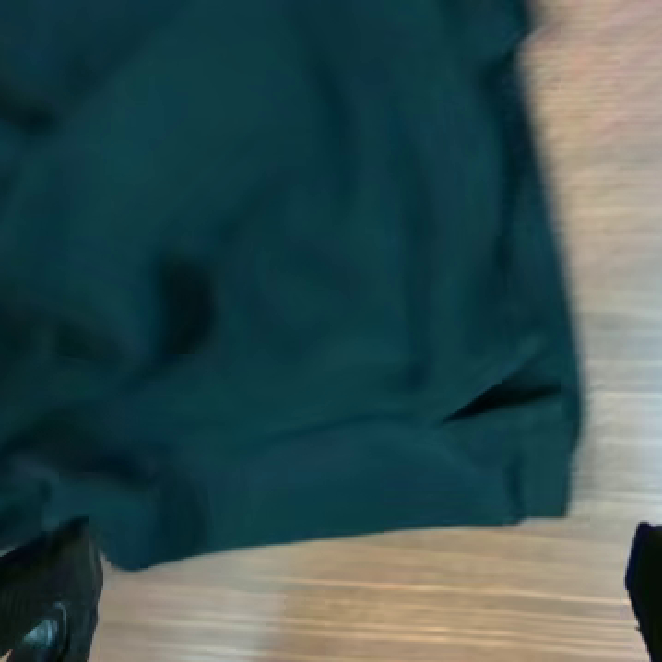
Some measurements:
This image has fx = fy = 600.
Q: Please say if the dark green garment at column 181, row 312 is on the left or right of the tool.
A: Left, I think.
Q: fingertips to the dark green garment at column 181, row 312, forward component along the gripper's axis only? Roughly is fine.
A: Close to 5 inches.
